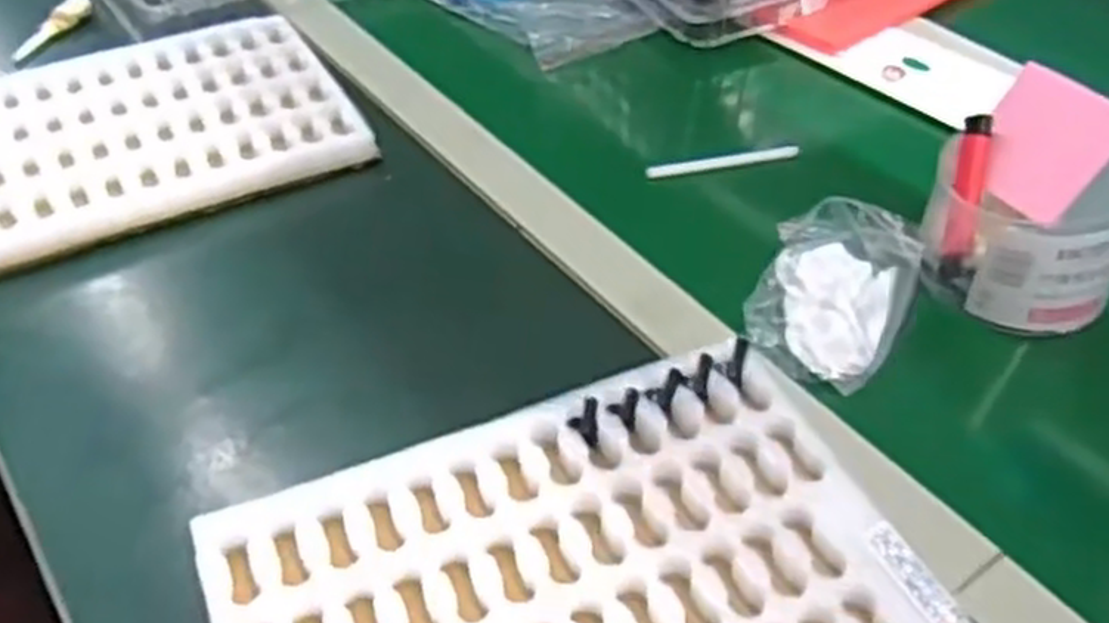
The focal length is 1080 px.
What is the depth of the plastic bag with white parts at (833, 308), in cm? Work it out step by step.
Endpoints: (871, 204), (795, 379)
Real span ≈ 10.6 cm
Apparent span = sqrt((871 - 795)^2 + (379 - 204)^2) = 191 px
Depth = focal length * real span / apparent span = 1080 * 10.6 / 191 = 59.9 cm
